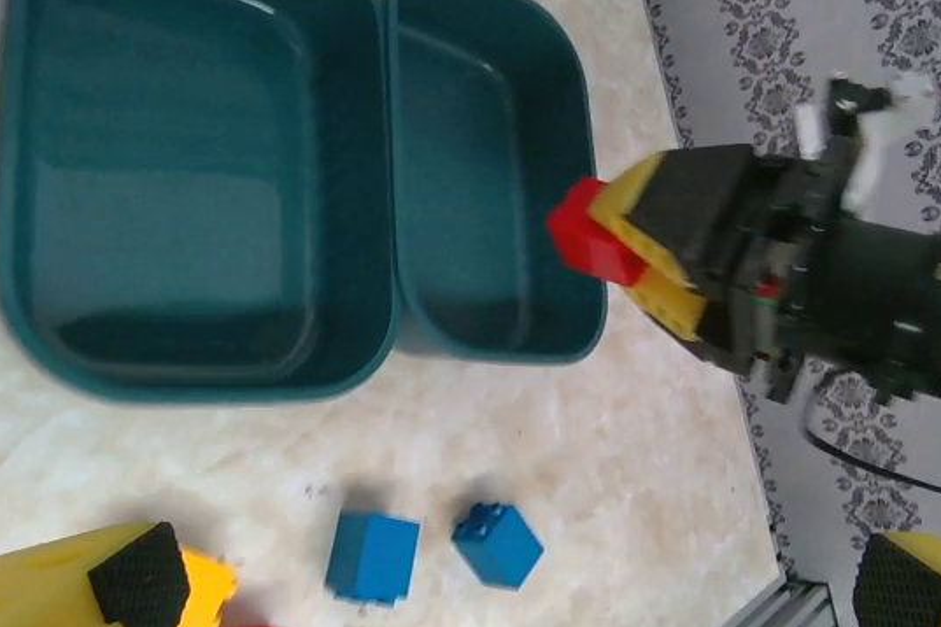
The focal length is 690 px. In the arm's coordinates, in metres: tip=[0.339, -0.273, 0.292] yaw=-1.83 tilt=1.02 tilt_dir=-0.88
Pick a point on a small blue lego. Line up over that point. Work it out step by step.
Small blue lego: at (496, 542)
Going straight down, the gripper lands at: (61, 536)
Error right in the image ≈ 0.212 m
Error up in the image ≈ -0.001 m
Image right, in the arm's axes = (cos(yaw), sin(yaw)) = (cos(-1.83), sin(-1.83)) = (-0.256, -0.967)
Image up, in the arm's axes = (-sin(yaw), cos(yaw)) = (0.967, -0.256)
Move = error right · image right + error up · image up = 0.212 · (-0.256, -0.967) + (-0.001) · (0.967, -0.256) = (-0.055, -0.205) m
New position = tip + move = (0.339, -0.273) + (-0.055, -0.205) = (0.284, -0.478) m
Length of the move = √((-0.055)² + (-0.205)²) = 0.212 m
Already lined up (within 0.02 m)? 0.212 ≥ 0.02, so no
